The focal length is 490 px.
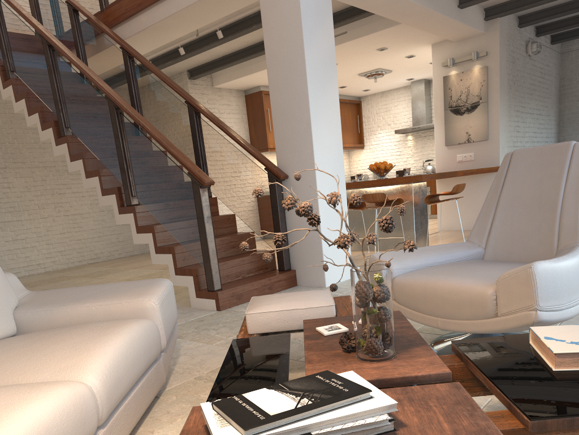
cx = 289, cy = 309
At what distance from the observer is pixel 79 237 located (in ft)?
28.6

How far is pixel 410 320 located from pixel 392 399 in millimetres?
2221

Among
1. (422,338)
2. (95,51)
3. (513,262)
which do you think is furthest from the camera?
(95,51)

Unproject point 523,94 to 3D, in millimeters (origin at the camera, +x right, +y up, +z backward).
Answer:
(3693, 3385, -7786)

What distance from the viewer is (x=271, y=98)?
445cm

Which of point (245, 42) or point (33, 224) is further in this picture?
point (33, 224)

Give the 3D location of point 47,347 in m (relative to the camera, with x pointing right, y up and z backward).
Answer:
(-0.91, -0.14, -1.85)

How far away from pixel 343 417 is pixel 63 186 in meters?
8.74

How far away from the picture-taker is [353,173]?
1205cm

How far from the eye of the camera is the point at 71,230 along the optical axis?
28.3 ft

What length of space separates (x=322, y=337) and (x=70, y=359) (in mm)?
887

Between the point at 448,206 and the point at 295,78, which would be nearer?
the point at 295,78

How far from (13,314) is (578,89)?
10.4m

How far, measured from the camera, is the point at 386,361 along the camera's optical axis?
4.82 feet

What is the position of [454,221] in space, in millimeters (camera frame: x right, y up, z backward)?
(2643, 1406, -7905)

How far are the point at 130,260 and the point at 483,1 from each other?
6.50m

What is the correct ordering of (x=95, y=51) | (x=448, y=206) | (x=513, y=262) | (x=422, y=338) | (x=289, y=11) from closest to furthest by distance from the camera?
1. (x=422, y=338)
2. (x=513, y=262)
3. (x=289, y=11)
4. (x=95, y=51)
5. (x=448, y=206)

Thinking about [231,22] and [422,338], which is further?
[231,22]

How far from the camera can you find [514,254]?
105 inches

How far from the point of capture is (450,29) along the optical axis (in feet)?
21.5

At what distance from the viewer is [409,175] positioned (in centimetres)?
605

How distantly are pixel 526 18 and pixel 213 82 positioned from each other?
507 centimetres

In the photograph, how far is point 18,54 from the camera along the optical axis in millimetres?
5351
